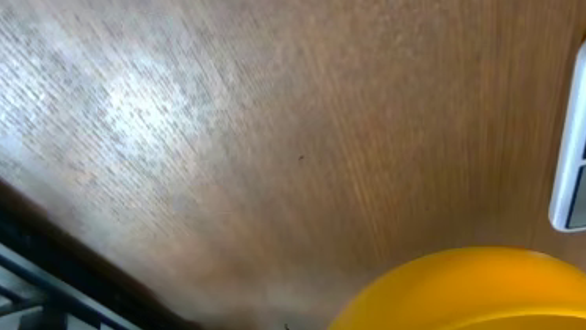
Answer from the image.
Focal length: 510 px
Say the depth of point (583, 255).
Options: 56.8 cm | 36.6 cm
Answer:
36.6 cm
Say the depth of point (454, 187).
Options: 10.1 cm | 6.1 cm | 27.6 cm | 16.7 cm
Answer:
27.6 cm
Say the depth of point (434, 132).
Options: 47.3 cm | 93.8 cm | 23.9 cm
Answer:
23.9 cm
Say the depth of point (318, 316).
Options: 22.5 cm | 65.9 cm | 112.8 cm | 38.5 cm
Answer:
38.5 cm
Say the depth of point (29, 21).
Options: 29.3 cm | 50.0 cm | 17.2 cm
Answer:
17.2 cm
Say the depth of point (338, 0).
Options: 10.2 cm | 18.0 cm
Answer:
18.0 cm
